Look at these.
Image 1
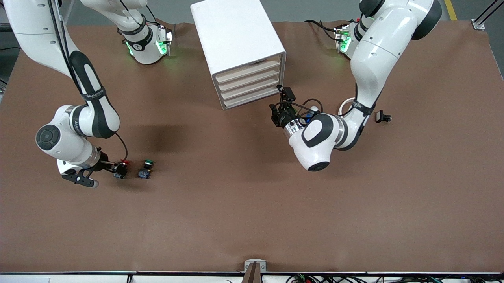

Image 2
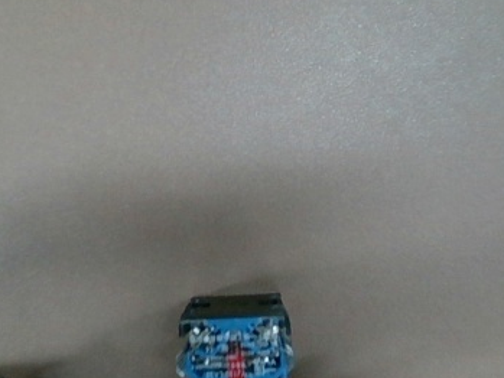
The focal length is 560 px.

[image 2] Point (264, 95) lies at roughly 19 cm from the camera.
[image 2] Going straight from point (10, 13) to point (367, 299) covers 16 cm.
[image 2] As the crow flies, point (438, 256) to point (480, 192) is 3 cm.
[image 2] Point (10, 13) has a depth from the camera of 19 cm.
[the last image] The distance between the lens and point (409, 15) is 19 cm.
